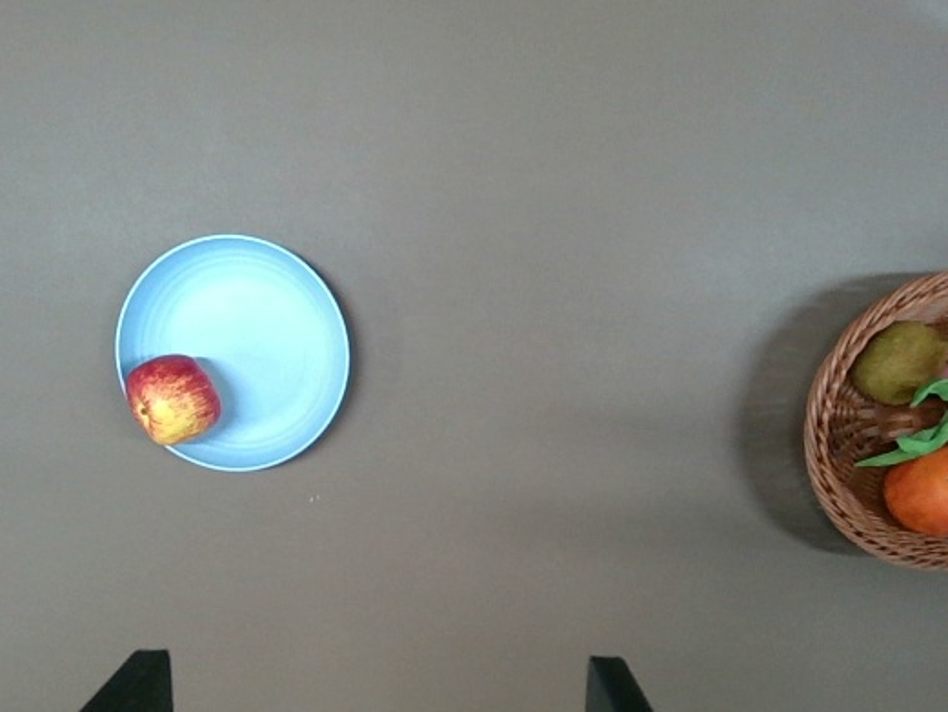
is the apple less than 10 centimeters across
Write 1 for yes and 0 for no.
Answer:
1
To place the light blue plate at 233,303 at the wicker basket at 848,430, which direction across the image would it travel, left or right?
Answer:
right
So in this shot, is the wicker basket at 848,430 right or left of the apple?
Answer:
right
